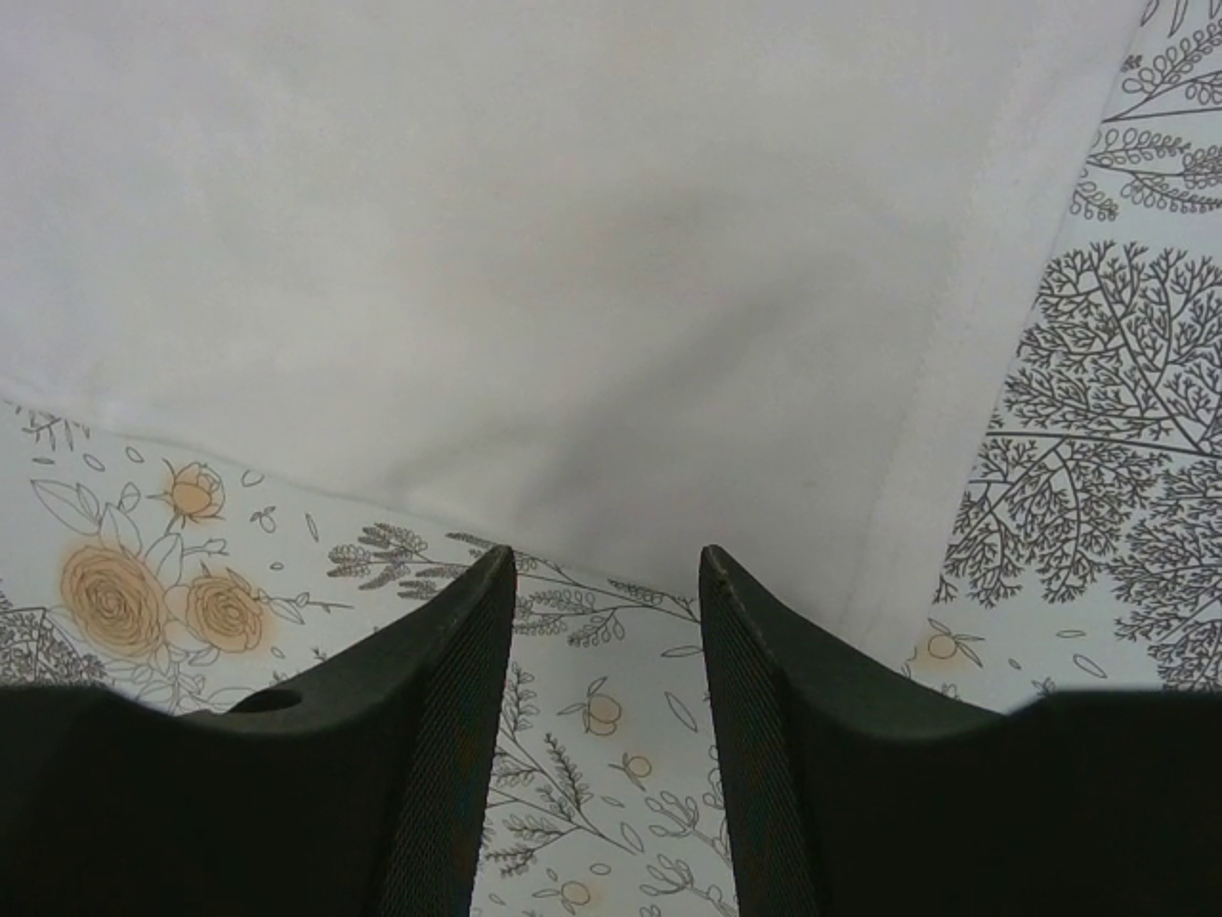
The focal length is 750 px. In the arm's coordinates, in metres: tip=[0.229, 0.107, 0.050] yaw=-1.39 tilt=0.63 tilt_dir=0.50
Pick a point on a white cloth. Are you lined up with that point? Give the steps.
White cloth: pixel (613, 285)
Spot straight below the gripper: (643, 500)
Error right in the picture ~ -0.008 m
Error up in the picture ~ 0.052 m
Picture right, in the arm's axes = (cos(yaw), sin(yaw)) = (cos(-1.39), sin(-1.39)) = (0.180, -0.984)
Picture up, in the arm's axes = (-sin(yaw), cos(yaw)) = (0.984, 0.180)
Move = error right * picture right + error up * picture up = -0.008 * (0.180, -0.984) + 0.052 * (0.984, 0.180) = (0.050, 0.017) m
Goal = tip + move = (0.229, 0.107) + (0.050, 0.017) = (0.279, 0.124) m
Distance to move = sqrt(0.050**2 + 0.017**2) = 0.053 m
Lined up (within 0.02 m)? 0.053 >= 0.02, so no
